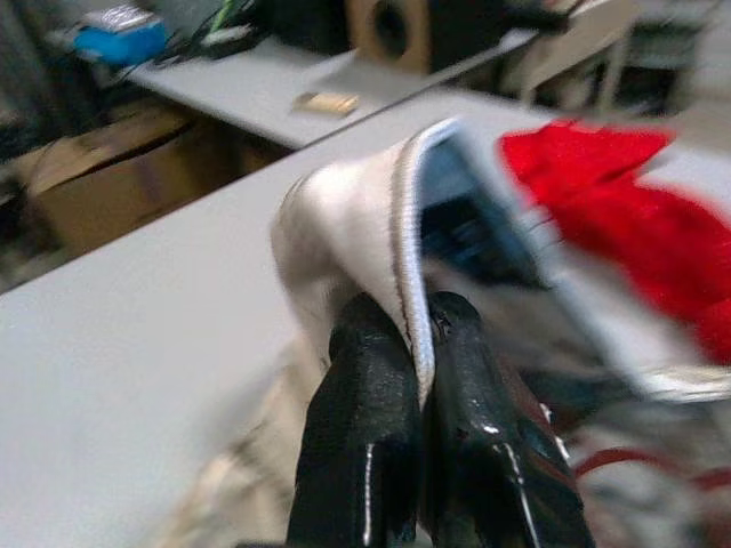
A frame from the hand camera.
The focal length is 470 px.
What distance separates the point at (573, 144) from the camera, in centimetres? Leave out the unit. 61.5
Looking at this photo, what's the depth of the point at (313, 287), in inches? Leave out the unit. 4.1
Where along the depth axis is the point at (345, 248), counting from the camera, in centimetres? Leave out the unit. 7.7
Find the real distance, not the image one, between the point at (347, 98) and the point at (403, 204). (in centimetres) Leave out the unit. 79.2
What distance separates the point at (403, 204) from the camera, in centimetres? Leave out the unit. 7.0
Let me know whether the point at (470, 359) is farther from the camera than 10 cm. nope
